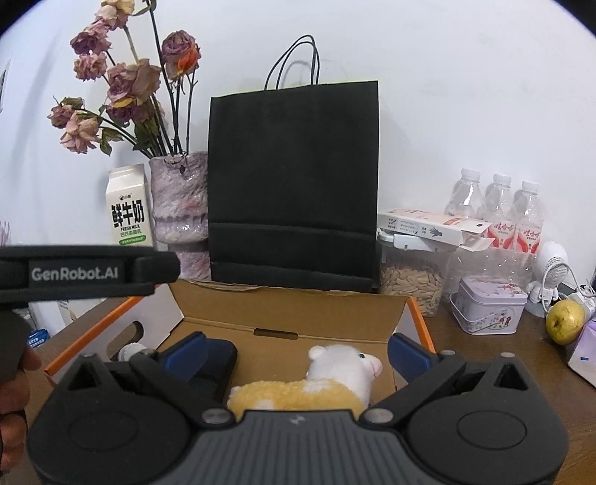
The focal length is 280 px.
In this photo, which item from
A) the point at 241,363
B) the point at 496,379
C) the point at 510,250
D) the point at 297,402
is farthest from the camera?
the point at 510,250

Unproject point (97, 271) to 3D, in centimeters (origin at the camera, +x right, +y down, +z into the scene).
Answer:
(-8.8, 0.1, 9.8)

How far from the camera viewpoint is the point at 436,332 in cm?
34.5

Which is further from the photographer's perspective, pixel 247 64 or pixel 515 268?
pixel 247 64

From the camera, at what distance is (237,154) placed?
36.6 centimetres

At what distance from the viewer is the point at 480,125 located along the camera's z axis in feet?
1.123

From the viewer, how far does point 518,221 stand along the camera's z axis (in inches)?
13.72

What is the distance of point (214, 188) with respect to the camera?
393mm

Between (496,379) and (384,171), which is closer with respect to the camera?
(496,379)

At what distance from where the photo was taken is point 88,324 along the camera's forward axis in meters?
0.353

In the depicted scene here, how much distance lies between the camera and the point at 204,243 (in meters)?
0.449

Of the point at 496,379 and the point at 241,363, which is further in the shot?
the point at 241,363

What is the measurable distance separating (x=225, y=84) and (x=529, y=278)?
658 mm

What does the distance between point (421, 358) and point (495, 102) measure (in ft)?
1.581

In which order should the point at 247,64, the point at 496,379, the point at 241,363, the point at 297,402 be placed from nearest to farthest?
the point at 496,379 → the point at 297,402 → the point at 241,363 → the point at 247,64

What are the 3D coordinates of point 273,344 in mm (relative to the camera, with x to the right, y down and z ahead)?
(-31, 93, 334)

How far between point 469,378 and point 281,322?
285 mm

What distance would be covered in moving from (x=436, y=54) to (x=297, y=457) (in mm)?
531

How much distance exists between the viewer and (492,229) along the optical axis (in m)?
0.358

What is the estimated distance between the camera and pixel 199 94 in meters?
0.440

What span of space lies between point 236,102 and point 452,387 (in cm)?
41.1

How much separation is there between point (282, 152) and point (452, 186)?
28.5cm

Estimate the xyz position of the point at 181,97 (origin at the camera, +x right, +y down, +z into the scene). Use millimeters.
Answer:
(-239, -348, 447)
